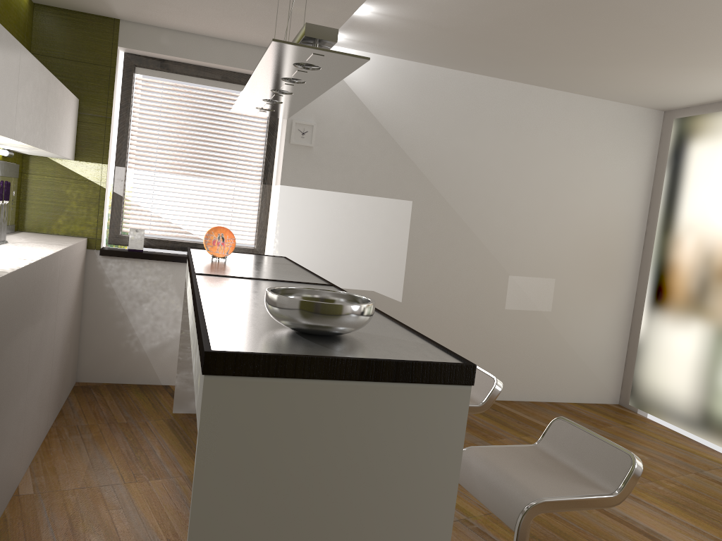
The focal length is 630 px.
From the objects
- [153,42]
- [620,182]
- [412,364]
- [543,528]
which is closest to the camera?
[412,364]

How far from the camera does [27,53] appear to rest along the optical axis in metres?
2.94

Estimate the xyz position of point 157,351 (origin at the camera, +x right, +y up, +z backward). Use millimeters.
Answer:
(-1565, -627, -4811)

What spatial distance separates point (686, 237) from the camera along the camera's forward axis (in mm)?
5299

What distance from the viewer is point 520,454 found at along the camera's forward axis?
2.09 meters

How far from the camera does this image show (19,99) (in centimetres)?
288

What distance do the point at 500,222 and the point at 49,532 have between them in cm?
401

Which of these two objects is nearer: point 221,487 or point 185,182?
point 221,487

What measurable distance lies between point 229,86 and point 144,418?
2577 millimetres

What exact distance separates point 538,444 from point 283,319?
1.10 m

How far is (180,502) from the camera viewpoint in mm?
3018

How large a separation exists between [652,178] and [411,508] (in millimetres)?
5115

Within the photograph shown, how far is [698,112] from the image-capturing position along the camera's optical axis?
5.32 meters

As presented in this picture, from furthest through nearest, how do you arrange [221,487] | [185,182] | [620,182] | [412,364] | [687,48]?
[620,182] > [185,182] > [687,48] > [412,364] > [221,487]

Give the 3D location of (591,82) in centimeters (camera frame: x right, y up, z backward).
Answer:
(184, 150, -500)

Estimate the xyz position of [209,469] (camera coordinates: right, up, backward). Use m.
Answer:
(-0.34, -0.45, -1.40)

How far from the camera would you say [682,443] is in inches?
194

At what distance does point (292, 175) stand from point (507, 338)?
7.74 ft

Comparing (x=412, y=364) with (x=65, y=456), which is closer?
(x=412, y=364)

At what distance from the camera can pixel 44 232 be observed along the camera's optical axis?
449 cm

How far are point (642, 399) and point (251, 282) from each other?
431cm

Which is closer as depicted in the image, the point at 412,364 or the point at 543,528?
the point at 412,364

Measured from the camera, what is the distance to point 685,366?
5.18 m
